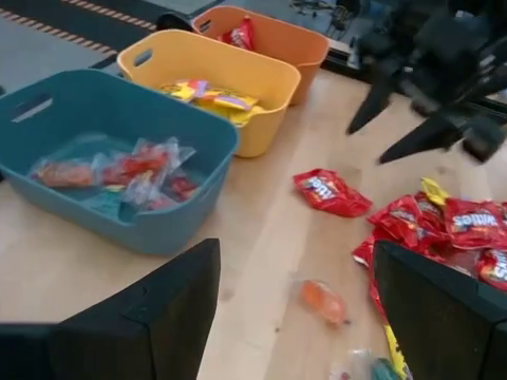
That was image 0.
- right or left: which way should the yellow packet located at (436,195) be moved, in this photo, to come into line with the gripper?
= left
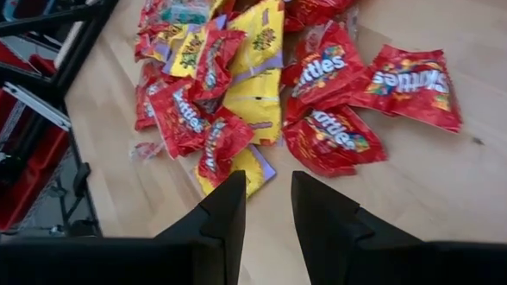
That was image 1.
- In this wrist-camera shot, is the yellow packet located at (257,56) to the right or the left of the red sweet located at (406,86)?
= left
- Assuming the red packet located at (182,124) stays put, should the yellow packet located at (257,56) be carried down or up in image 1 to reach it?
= down
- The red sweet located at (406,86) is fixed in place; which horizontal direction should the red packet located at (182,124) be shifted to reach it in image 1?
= right
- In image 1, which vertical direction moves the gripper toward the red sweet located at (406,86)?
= up
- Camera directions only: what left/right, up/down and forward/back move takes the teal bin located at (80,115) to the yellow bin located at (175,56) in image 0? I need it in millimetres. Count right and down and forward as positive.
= +74, -106, +104
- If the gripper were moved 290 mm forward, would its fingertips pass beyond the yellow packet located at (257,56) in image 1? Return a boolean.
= True
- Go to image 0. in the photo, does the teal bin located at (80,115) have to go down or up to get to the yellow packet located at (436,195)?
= down
